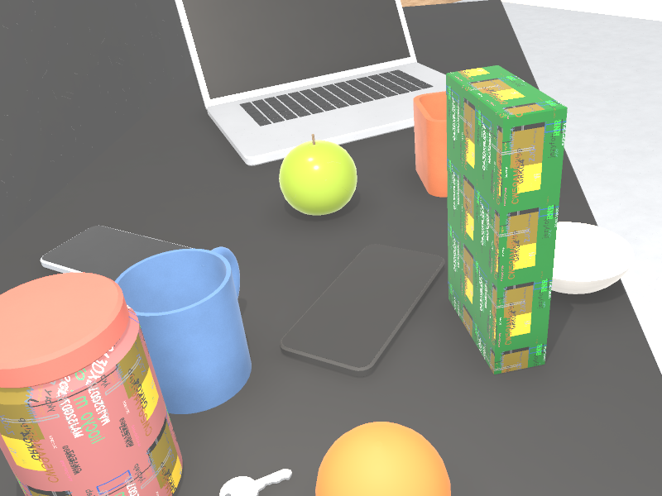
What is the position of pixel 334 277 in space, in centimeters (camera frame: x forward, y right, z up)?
(54.9, 0.3, -2.5)

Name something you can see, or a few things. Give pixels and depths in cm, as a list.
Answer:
- laptop (304, 70): 100.4 cm
- bowl (588, 258): 52.4 cm
- mug (194, 334): 39.7 cm
- box (502, 211): 36.5 cm

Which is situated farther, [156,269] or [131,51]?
[131,51]

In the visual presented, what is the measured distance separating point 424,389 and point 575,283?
0.461ft

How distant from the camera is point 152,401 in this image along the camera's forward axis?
33.9 cm

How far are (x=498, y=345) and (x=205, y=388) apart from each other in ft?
0.63

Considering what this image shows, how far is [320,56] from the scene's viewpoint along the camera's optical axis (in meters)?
1.01

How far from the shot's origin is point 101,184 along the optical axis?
2.548 feet

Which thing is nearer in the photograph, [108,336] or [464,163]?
[108,336]

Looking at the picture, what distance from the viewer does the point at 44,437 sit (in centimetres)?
30.0

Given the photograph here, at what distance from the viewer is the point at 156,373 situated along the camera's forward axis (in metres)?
0.41

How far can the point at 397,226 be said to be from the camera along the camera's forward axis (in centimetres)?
61.5

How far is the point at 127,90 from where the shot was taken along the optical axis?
1.14m

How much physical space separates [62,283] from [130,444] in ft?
0.30

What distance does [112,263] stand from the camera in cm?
59.3

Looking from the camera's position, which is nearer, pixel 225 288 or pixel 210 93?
pixel 225 288

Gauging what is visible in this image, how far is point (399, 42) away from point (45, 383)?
888mm

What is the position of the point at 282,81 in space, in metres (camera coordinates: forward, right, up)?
(0.994, -0.075, 0.258)
